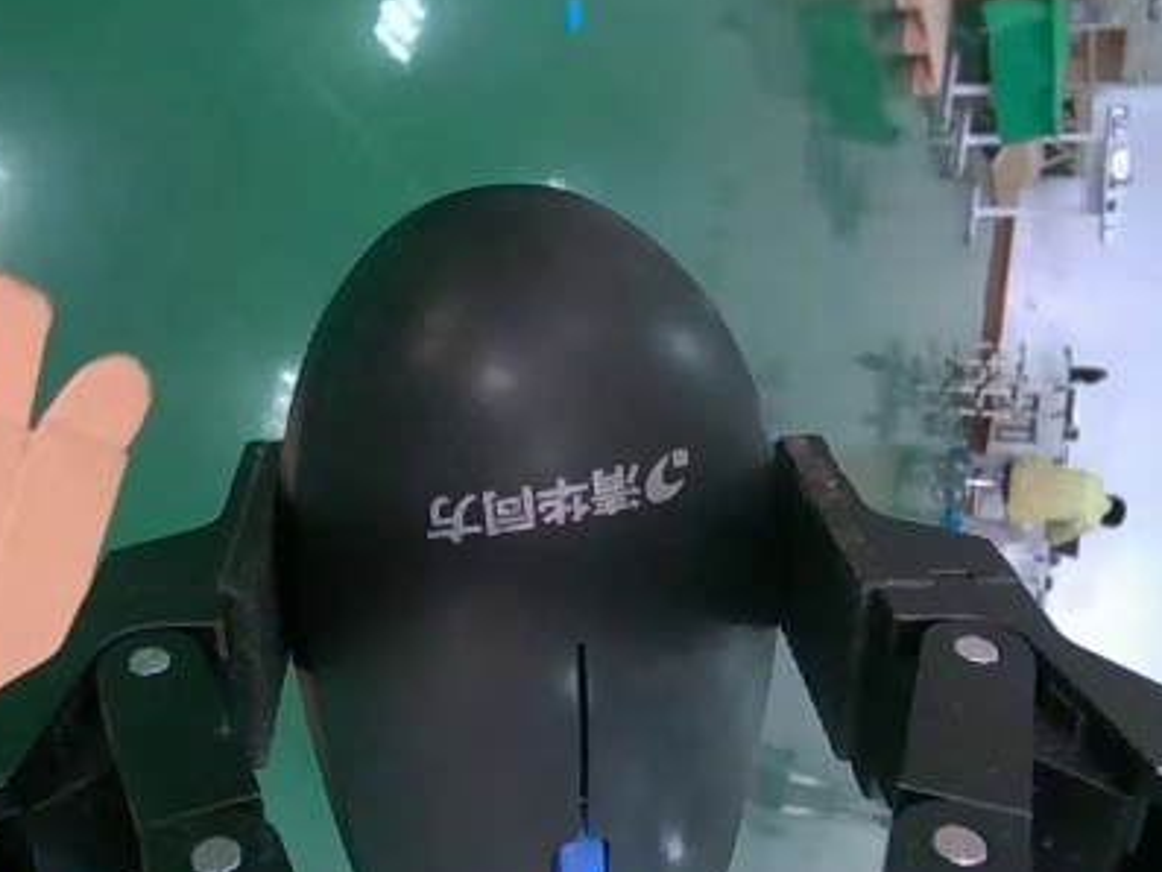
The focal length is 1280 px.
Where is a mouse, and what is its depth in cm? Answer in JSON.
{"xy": [525, 624], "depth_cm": 13.4}
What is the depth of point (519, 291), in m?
0.133
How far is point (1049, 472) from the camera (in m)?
5.061
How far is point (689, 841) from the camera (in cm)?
15.1
